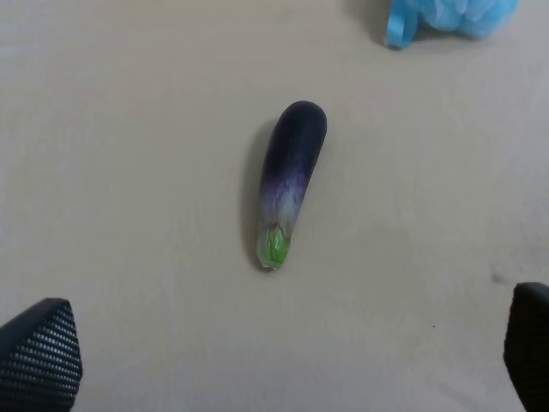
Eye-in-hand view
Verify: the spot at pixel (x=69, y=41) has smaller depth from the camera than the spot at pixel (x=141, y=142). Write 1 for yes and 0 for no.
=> 0
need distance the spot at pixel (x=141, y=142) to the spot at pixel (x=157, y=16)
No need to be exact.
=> The spot at pixel (x=141, y=142) and the spot at pixel (x=157, y=16) sit about 172 mm from each other.
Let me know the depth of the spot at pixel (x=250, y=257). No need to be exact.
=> The estimated depth of the spot at pixel (x=250, y=257) from the camera is 399 mm.
